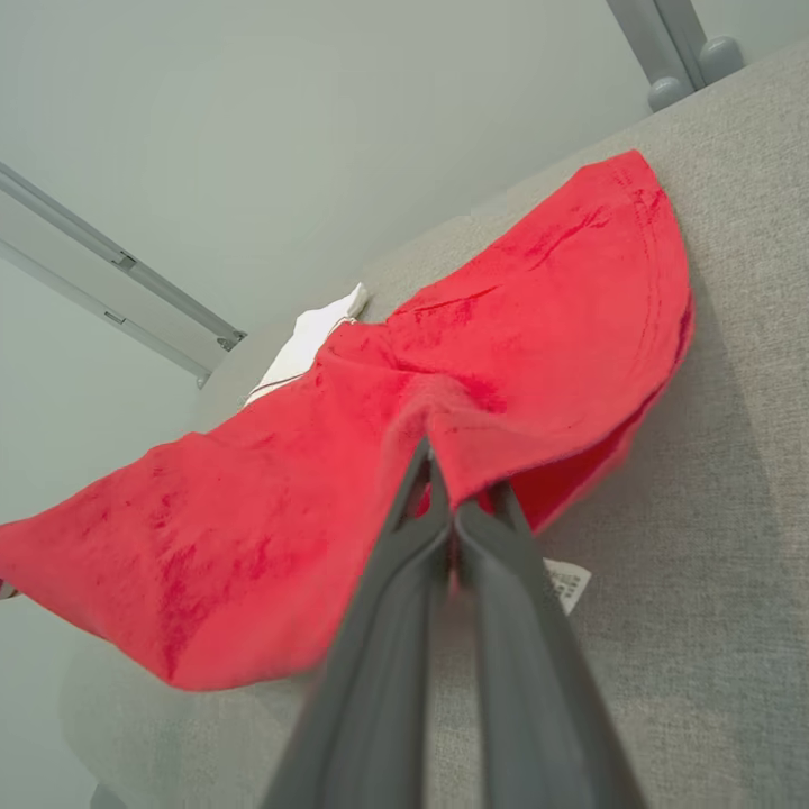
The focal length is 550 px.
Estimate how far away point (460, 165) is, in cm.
74.9
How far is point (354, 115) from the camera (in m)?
0.723
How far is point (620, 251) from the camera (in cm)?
26.8
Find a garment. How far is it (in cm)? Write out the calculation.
Pixel: (197, 560)
Edge pixels: (96, 634), (687, 272)
Size in the image = sqrt((687 - 96)^2 + (634 - 272)^2) = 693 px
Real size: about 32.0 cm
Distance = focal length * real size / size in the image = 550 * 32.0 / 693 = 25.4 cm
